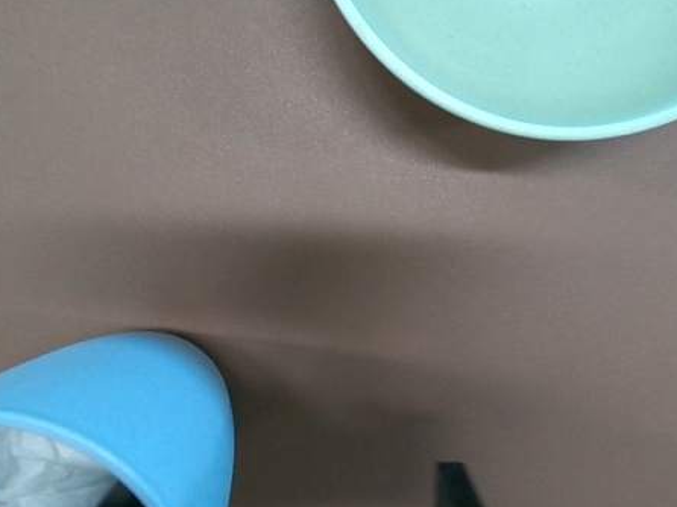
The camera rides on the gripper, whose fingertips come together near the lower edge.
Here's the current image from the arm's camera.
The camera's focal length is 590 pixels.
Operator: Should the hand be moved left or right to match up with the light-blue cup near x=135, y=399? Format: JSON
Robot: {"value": "left"}
